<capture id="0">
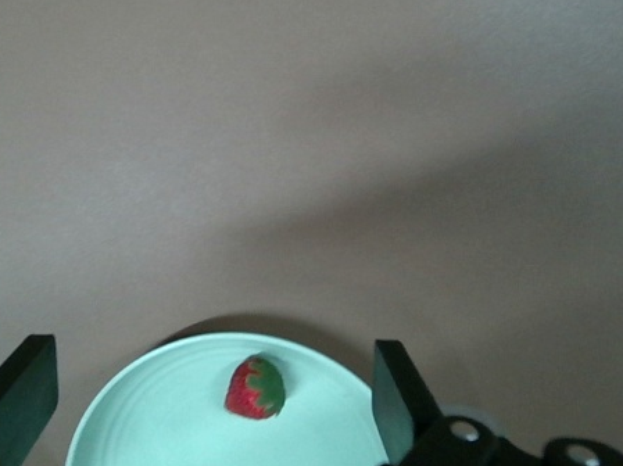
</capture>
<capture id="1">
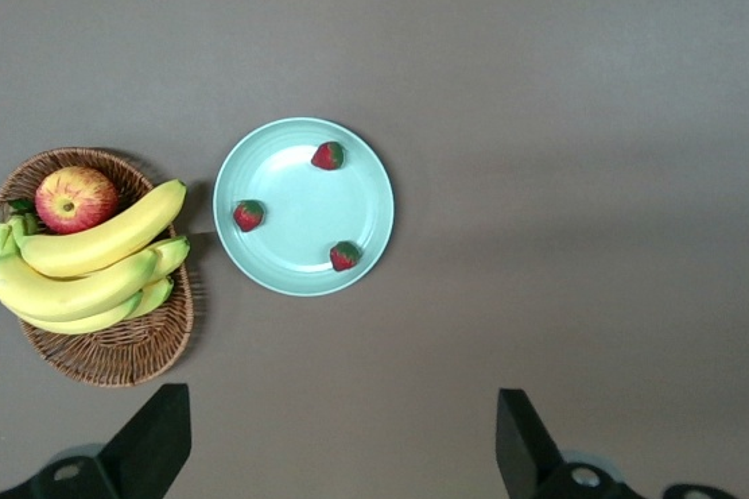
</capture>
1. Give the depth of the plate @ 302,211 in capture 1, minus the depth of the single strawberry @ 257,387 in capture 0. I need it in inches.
12.4
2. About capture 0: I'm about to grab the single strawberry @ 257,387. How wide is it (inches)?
1.2
